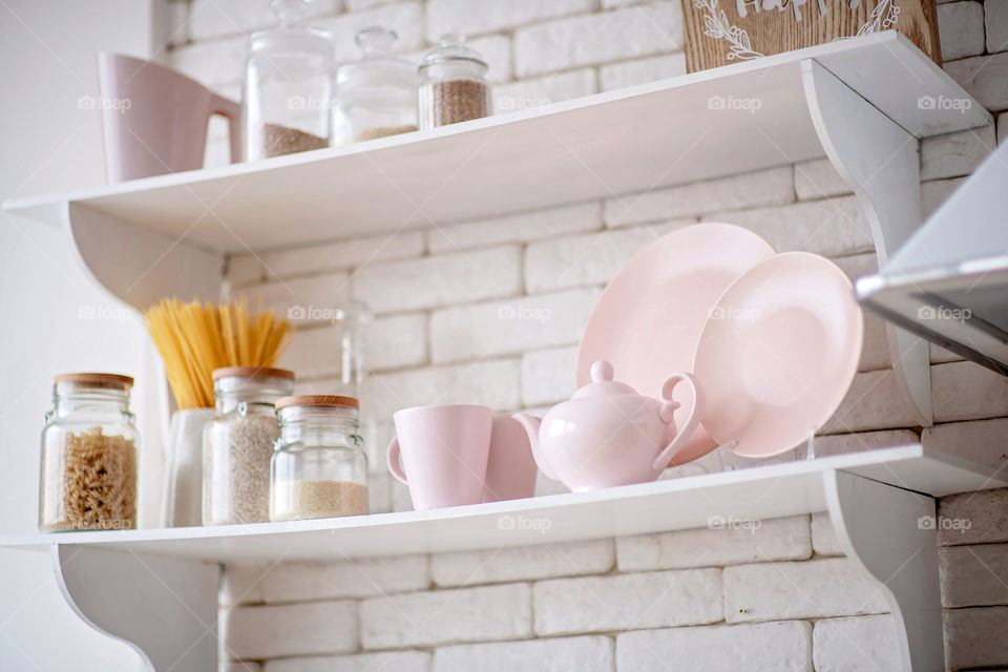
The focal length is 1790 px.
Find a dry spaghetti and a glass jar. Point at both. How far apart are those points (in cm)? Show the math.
Dry spaghetti: at (211, 343), depth: about 182.6 cm
Glass jar: at (240, 444), depth: about 174.0 cm
Offset in the image plane: about 10.7 cm
Depth offset = 182.6 - 174.0 = 8.6 cm
Straight-line distance = sqrt(offset in the image plane^2 + depth offset^2) = sqrt(10.7^2 + 8.6^2) = 13.7 cm
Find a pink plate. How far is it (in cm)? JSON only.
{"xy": [666, 311], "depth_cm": 172.3}
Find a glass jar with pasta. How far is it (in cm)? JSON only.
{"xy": [89, 455], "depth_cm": 174.9}
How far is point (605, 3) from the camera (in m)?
1.899
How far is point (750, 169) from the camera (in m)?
1.795
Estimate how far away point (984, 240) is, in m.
1.347
